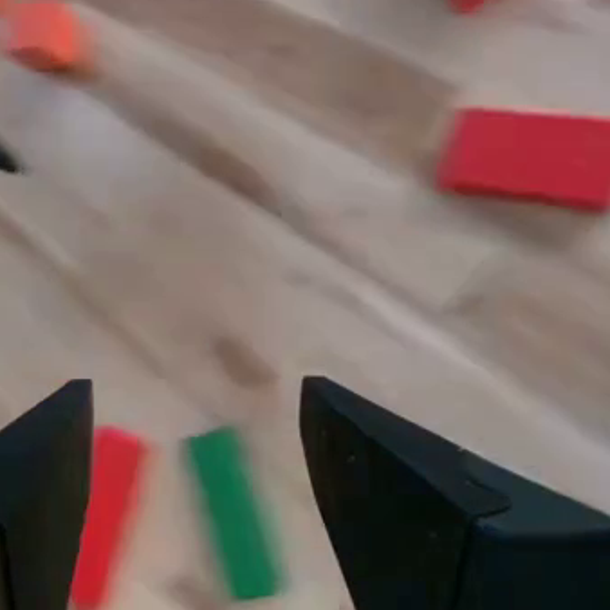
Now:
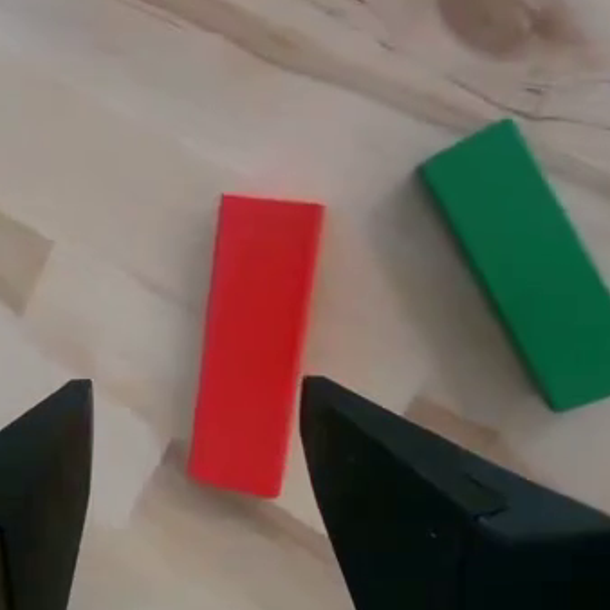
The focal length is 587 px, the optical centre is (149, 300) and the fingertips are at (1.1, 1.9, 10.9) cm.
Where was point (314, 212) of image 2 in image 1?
[141, 443]
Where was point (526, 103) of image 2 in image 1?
[246, 416]
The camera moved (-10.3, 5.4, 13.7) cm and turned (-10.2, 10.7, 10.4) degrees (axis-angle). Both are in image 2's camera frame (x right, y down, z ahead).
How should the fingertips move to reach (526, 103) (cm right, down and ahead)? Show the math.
Same point in image 1: (246, 416)
Lens distortion: small
Without the rotation = (246, 416) rotated by (10.2, -10.7, -10.4) degrees = (144, 300)
Disparity in x = 144 - 526 = -382 px
Pixels from centre = 144 - 149 = -5 px
Depth = (focal length × move right - pixels from centre × move ahead) / disparity = (587 × (-10.3) - (-5) × 13.7) / (-382) = (-6046.1 - (-68.5)) / (-382) = -5977.6 / (-382) = 15.6 cm
Right of the camera = (x - centre x) × depth / focal length = (526 - 149) × 15.6 / 587 = 10.0 cm
Down from the camera = (y - centre y) × depth / focal length = (103 - 300) × 15.6 / 587 = -5.2 cm
Offset = (right, down, depth) - fingertips = (10.0, -5.2, 15.6) - (1.1, 1.9, 10.9) = (8.9, -7.1, 4.7) cm
Between the fingers? no
